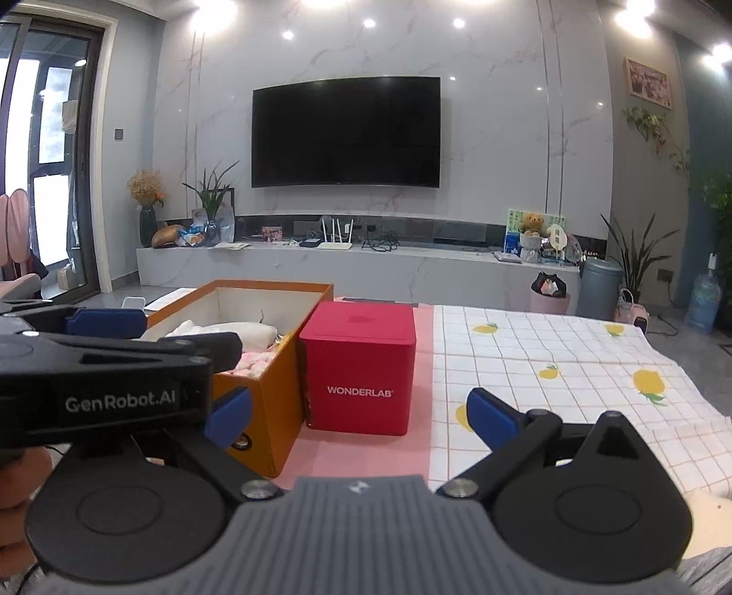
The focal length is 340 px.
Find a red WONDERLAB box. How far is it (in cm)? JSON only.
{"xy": [359, 346], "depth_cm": 34.2}
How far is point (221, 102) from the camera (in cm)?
204.4
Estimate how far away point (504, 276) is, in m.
1.830
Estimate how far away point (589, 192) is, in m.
1.778
